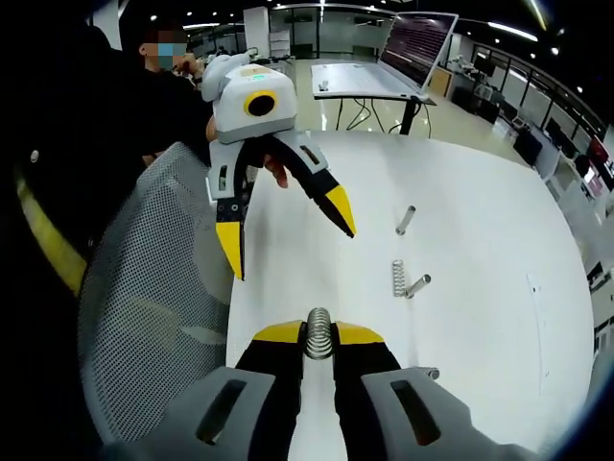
From the lens, the point at (319,343) is about 9 centimeters away.
From the lens, the point at (303,327) is about 11 centimeters away.
From the lens, the point at (256,179) is about 39 centimeters away.
From the lens, the point at (426,135) is about 199 centimeters away.
From the lens, the point at (309,386) is about 20 centimeters away.
